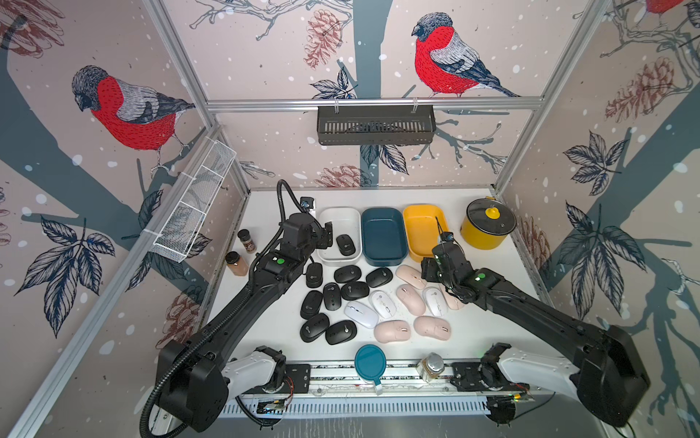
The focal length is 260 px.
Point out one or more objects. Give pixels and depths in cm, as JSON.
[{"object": "black mouse", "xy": [381, 276], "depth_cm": 92.1}, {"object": "teal round lid", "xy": [370, 360], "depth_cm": 70.6}, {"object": "yellow pot", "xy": [488, 223], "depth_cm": 95.6}, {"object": "black mouse", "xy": [343, 331], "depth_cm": 80.5}, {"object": "black mouse", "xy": [350, 291], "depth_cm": 88.9}, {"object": "teal storage box", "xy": [384, 233], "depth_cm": 106.8}]
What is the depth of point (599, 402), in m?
0.415
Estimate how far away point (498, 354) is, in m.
0.651
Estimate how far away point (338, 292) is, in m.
0.892
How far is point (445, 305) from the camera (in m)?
0.862
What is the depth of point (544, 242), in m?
0.954
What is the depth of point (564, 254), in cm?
85.4
